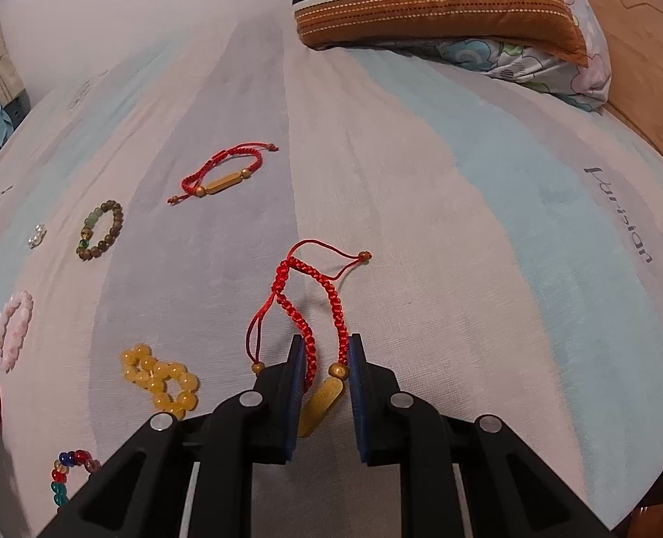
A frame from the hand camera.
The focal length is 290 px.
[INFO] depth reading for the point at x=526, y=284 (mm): 163
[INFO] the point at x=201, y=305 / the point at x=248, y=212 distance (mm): 76
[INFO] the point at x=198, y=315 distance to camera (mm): 157
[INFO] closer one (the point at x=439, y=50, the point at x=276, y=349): point at x=276, y=349
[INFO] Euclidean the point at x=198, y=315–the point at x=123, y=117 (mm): 475
